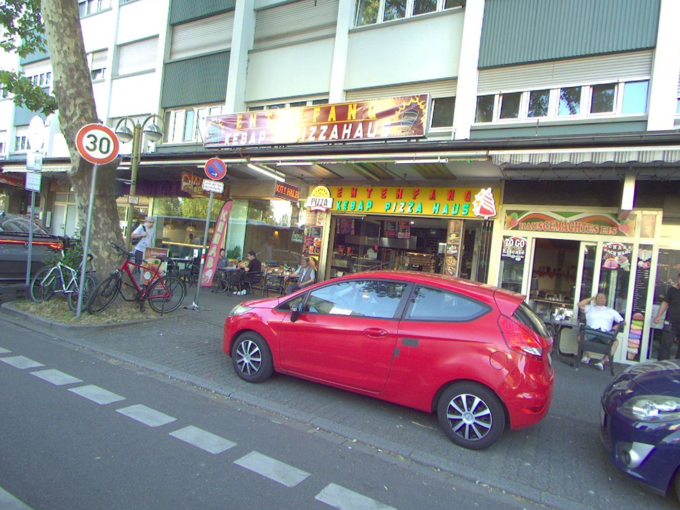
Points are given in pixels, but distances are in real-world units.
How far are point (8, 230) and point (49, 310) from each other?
2507 mm

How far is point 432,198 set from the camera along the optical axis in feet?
32.4

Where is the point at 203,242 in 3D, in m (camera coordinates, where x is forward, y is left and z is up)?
(19.87, 6.48, 0.58)

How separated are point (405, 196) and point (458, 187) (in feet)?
4.10

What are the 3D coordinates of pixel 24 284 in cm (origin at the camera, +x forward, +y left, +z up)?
(792, 598, -54)

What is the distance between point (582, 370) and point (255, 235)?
9762 mm

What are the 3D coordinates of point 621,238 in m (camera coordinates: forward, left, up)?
(8.07, -5.39, 0.30)

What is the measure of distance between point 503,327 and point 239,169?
9388 millimetres

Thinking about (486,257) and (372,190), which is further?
(372,190)

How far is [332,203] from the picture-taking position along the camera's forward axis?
11204 mm

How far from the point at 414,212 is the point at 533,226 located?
8.59 ft

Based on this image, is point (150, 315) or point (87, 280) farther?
point (150, 315)

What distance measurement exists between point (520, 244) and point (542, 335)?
5637 mm

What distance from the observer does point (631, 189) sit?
22.5 feet

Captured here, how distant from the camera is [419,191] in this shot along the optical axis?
10.0 meters

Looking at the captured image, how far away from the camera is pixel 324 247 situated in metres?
11.3

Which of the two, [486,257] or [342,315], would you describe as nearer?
[342,315]

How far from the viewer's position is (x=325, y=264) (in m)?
11.3

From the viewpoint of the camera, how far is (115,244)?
23.9 feet

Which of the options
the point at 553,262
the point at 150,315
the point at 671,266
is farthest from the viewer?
the point at 553,262

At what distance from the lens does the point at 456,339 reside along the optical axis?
383cm

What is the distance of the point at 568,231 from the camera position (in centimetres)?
854

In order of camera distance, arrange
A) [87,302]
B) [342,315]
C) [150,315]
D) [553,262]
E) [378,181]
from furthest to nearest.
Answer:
1. [553,262]
2. [378,181]
3. [150,315]
4. [87,302]
5. [342,315]
